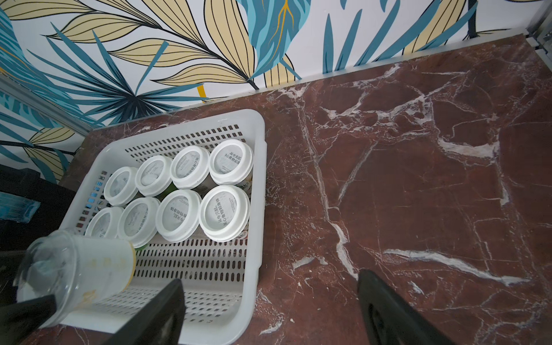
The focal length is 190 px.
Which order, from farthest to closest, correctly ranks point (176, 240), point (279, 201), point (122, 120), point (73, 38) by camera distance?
point (122, 120), point (73, 38), point (279, 201), point (176, 240)

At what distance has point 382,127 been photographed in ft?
1.069

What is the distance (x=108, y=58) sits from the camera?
46.5 cm

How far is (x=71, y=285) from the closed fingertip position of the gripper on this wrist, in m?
0.177

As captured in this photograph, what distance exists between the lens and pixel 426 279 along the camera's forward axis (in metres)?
0.227

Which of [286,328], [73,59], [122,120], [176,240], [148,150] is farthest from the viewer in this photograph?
[122,120]

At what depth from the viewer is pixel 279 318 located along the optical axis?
0.256m

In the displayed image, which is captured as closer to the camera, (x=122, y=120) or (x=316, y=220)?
(x=316, y=220)

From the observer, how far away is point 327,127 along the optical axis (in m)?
0.361

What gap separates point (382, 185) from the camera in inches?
11.29

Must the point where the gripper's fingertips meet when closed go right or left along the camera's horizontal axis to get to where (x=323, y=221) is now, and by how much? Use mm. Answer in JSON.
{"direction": "right", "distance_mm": 77}

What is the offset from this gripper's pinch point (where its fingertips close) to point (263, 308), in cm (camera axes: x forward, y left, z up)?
(17.2, 1.1, -12.8)

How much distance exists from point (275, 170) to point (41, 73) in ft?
2.255

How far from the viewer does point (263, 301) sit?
0.888ft

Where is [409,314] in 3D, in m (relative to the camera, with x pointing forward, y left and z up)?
(0.066, -0.047, -0.046)

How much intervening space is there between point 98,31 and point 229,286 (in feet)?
1.800

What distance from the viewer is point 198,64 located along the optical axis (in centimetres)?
45.9

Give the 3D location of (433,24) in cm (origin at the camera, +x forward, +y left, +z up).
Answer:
(35.4, -29.7, 24.7)

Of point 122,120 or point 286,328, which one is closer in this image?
point 286,328

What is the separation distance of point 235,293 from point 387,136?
0.324m

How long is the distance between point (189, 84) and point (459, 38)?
59.3 centimetres

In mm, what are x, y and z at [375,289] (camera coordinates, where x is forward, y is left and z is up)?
(81, -44, -47)

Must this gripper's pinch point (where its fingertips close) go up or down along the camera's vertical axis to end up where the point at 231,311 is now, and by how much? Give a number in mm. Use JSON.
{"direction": "down", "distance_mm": 94}

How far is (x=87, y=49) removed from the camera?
1.477 ft

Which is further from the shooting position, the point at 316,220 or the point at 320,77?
the point at 320,77

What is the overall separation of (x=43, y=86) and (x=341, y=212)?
0.855m

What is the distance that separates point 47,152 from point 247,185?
743 mm
